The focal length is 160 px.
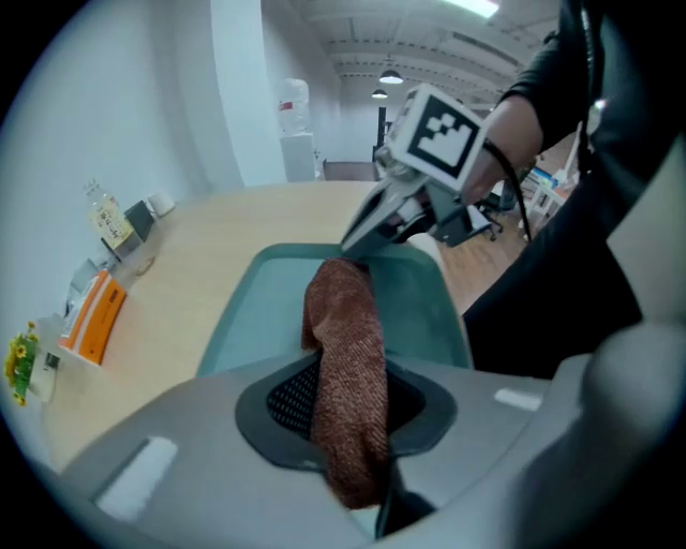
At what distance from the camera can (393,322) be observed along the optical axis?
6.27 inches

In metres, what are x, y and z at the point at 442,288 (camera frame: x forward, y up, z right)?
(0.172, -0.020, 0.117)

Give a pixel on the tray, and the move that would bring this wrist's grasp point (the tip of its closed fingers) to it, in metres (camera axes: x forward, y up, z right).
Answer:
(257, 312), offset (0.055, 0.008, -0.103)

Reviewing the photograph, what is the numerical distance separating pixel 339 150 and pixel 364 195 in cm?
416.6

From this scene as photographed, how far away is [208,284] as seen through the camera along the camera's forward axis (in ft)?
0.63

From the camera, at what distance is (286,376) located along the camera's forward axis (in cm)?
6.5

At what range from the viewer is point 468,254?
1434 millimetres

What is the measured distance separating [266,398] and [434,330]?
16.2 centimetres

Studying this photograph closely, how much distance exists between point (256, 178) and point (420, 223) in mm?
1081

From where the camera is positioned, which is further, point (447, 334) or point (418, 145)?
point (447, 334)

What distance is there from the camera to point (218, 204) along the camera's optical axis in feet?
1.25

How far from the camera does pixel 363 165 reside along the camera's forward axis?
3.41 m

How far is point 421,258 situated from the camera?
21.0cm

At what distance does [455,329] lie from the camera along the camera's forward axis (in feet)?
0.46

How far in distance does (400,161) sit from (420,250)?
0.438 ft

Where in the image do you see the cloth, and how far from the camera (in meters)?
[348, 353], 0.079 meters

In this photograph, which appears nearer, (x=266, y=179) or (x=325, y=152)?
(x=266, y=179)

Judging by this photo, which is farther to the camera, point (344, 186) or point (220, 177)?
point (220, 177)

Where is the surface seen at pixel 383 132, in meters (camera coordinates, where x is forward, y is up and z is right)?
(2.742, 2.965, 0.856)
